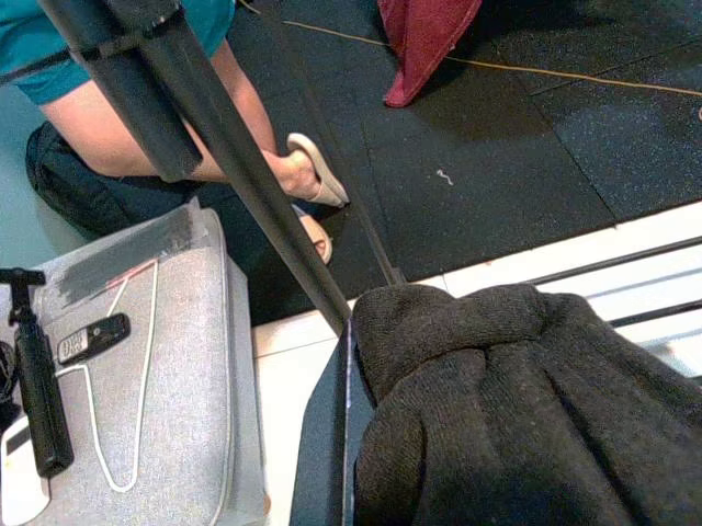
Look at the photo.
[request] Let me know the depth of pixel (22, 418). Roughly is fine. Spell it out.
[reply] fifty-nine centimetres
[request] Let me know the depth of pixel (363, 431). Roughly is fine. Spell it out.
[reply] seven centimetres
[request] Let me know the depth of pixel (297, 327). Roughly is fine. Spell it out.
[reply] ninety-nine centimetres
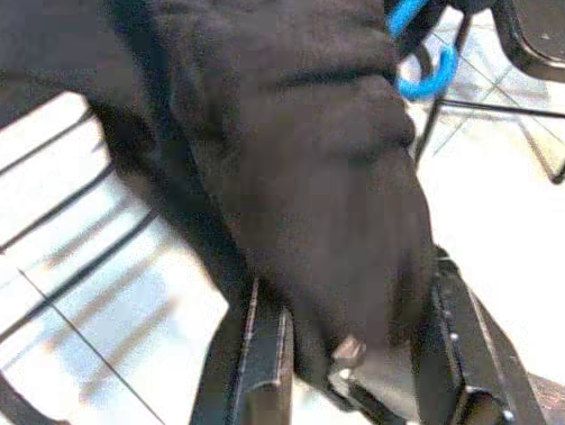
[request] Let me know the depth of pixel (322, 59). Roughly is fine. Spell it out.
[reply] nine centimetres
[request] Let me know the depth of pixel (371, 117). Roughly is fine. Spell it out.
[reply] nine centimetres
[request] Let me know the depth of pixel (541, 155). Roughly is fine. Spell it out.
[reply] one hundred thirteen centimetres
